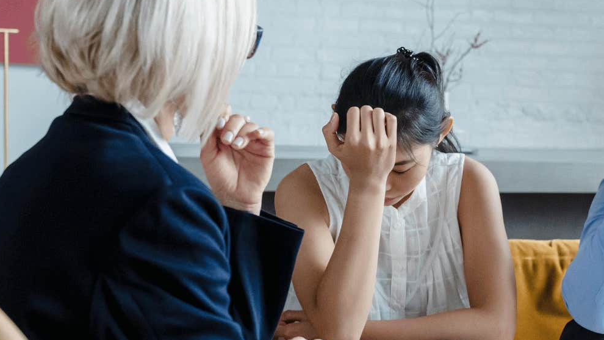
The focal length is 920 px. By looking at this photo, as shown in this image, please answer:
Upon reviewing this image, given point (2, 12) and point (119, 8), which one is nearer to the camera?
point (119, 8)

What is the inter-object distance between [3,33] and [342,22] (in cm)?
168

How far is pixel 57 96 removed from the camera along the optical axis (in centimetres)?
462

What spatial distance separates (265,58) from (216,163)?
3718mm

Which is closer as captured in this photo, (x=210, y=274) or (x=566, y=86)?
(x=210, y=274)

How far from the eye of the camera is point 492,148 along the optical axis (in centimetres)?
502

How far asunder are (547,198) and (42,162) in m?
3.77

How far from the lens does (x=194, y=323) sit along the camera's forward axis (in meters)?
0.85

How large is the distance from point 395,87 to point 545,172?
2449mm

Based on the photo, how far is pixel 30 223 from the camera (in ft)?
2.90

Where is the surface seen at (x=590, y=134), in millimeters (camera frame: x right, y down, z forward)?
(1677, -208, 5225)

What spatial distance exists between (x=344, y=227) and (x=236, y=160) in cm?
32

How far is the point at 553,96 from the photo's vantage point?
517 cm

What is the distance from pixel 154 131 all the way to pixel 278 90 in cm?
395

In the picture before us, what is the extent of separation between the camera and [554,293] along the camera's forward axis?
221 cm

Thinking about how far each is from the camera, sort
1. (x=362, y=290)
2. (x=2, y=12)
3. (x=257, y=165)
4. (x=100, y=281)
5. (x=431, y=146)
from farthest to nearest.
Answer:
(x=2, y=12) → (x=431, y=146) → (x=362, y=290) → (x=257, y=165) → (x=100, y=281)

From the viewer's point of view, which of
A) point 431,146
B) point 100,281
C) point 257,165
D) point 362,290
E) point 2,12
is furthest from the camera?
point 2,12

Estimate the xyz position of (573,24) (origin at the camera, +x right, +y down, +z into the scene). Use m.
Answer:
(1.55, -0.84, 5.14)

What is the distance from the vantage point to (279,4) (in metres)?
4.93

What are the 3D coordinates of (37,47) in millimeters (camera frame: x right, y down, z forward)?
(-281, -131, 1032)

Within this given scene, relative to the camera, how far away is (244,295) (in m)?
1.01

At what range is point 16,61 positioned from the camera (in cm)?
451

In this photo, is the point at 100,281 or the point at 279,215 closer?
the point at 100,281
